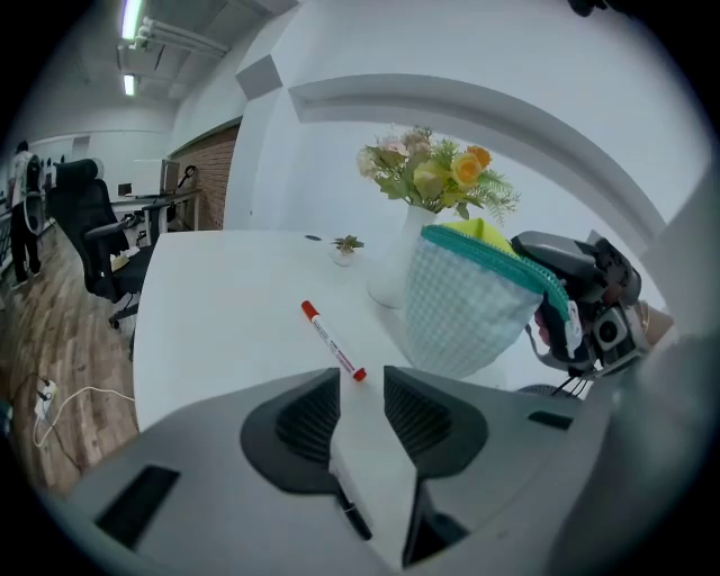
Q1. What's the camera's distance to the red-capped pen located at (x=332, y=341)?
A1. Looking through the camera, the red-capped pen located at (x=332, y=341) is about 0.204 m away.

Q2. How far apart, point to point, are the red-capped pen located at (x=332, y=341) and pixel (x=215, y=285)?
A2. The red-capped pen located at (x=332, y=341) and pixel (x=215, y=285) are 0.221 m apart.

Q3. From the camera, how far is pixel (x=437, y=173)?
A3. From the viewpoint of this photo, pixel (x=437, y=173) is 0.216 m away.

